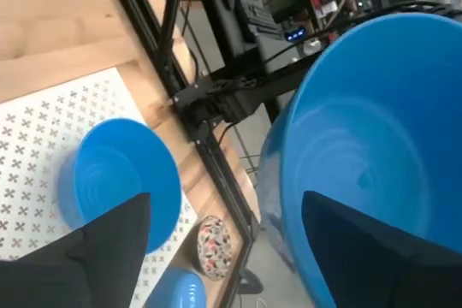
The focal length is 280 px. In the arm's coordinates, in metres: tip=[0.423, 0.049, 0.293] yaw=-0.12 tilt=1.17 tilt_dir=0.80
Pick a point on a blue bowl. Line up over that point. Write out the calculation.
Blue bowl: at (121, 166)
Going straight down, the gripper lands at: (20, 243)
Gap right in the picture: about 0.064 m
Gap up in the picture: about 0.080 m
Picture right, in the arm's axes = (cos(yaw), sin(yaw)) = (cos(-0.12), sin(-0.12)) = (0.993, -0.120)
Picture up, in the arm's axes = (-sin(yaw), cos(yaw)) = (0.120, 0.993)
Move = gap right * picture right + gap up * picture up = 0.064 * (0.993, -0.120) + 0.080 * (0.120, 0.993) = (0.073, 0.072) m
Goal = tip + move = (0.423, 0.049) + (0.073, 0.072) = (0.496, 0.121) m
Length of the move = sqrt(0.073^2 + 0.072^2) = 0.103 m
Lined up before moving (within 0.02 m)? 0.103 >= 0.02, so no
